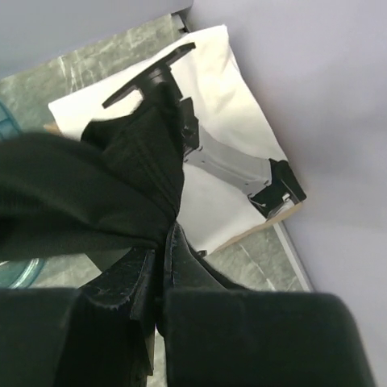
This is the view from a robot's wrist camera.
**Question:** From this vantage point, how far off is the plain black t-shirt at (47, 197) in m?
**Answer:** 0.115 metres

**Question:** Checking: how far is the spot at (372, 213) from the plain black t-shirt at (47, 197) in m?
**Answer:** 0.291 metres

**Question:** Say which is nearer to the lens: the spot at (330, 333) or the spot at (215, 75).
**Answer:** the spot at (330, 333)

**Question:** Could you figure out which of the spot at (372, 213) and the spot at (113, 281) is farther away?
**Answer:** the spot at (372, 213)

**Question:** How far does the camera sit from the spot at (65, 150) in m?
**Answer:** 0.132 metres

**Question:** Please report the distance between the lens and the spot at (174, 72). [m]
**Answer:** 0.327 metres

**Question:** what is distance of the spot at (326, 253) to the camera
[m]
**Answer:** 0.414 metres

